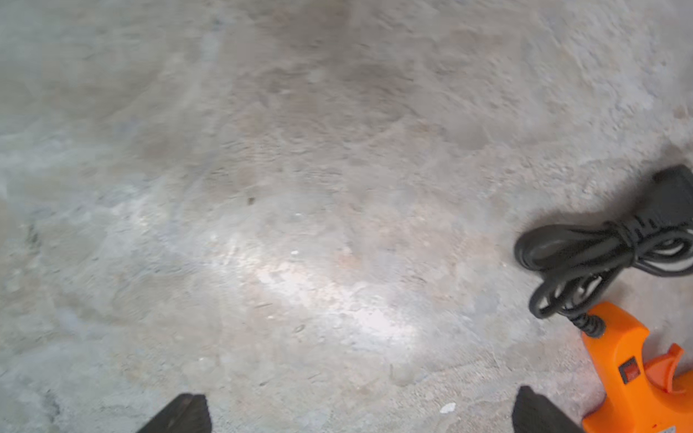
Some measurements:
Query: How far off is the gun at (652, 390) from whoever took this picture?
Result: 20.8 cm from the camera.
Query: Camera-to-surface at (579, 57) range?
Result: Somewhere near 15.0 cm.
Query: Camera-wise, the surface at (97, 175) or the surface at (232, 419), which is closer?
Result: The surface at (97, 175) is the nearer one.
